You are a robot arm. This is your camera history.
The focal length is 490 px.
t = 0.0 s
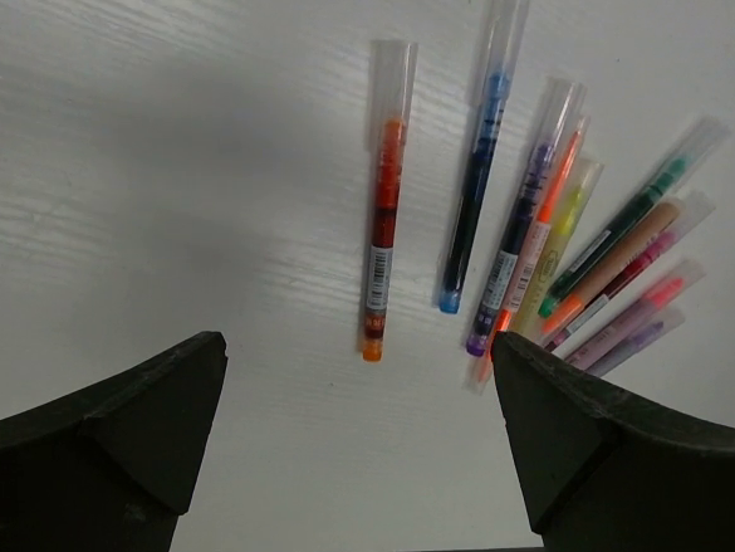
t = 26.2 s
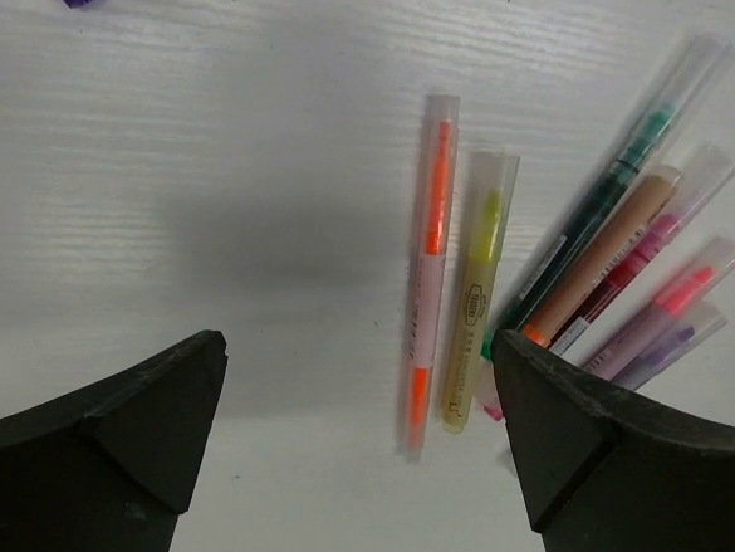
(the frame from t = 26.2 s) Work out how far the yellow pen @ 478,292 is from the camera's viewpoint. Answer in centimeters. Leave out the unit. 18.7
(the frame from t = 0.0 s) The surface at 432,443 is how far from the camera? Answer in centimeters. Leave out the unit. 28.1
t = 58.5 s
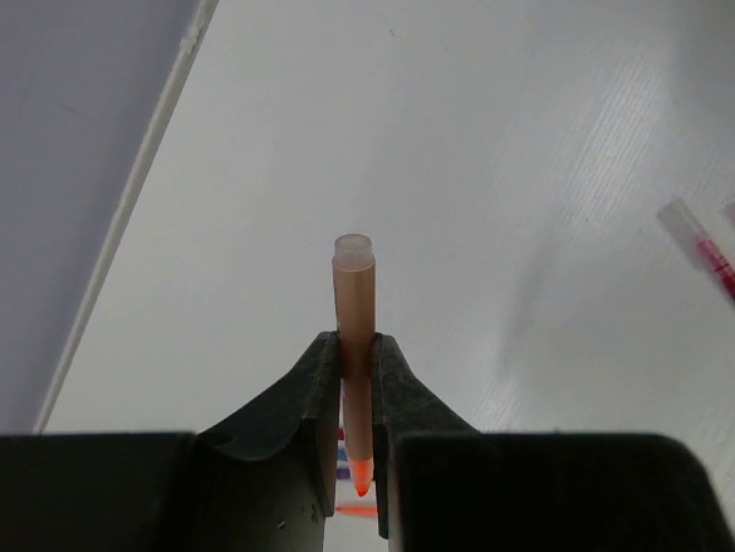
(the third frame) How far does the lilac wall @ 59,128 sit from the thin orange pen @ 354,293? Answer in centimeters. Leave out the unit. 40.9
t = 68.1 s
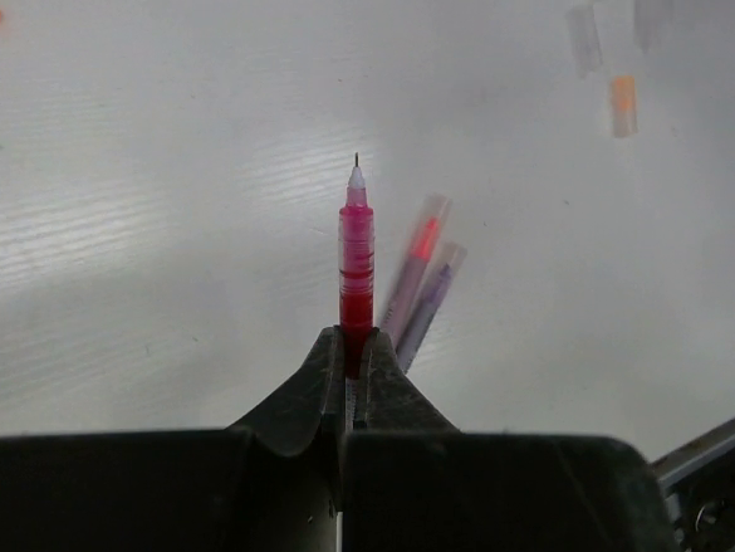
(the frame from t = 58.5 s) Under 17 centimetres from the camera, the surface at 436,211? No.
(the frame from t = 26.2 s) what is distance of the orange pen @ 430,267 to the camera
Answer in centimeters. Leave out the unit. 18.3
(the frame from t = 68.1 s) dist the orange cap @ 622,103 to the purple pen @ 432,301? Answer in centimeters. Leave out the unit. 20.0
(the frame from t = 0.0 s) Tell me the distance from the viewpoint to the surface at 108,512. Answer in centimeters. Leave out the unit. 8.5
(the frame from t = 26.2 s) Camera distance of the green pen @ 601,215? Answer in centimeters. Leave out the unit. 18.5
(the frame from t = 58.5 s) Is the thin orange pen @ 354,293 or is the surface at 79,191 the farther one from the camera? surface at 79,191
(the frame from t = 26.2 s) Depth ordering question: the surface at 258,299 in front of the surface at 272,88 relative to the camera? No.
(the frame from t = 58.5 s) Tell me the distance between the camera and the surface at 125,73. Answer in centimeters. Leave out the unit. 45.3
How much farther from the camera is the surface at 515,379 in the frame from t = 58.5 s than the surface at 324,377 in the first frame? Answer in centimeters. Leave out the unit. 9.4
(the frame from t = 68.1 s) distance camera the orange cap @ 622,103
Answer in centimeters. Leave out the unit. 33.9
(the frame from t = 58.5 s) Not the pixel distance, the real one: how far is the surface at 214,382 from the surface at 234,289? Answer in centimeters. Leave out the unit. 8.4
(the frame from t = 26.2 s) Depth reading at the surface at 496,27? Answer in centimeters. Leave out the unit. 15.8
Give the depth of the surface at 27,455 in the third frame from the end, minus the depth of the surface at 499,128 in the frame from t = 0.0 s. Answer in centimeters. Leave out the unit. -15.5
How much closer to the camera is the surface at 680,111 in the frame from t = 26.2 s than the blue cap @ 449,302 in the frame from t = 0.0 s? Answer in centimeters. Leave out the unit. 6.2
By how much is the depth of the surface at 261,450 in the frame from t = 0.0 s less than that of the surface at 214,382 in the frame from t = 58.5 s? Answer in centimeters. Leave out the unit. 18.9
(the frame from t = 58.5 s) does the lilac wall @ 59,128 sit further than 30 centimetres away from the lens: Yes.
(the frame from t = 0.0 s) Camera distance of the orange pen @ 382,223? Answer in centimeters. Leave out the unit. 21.2
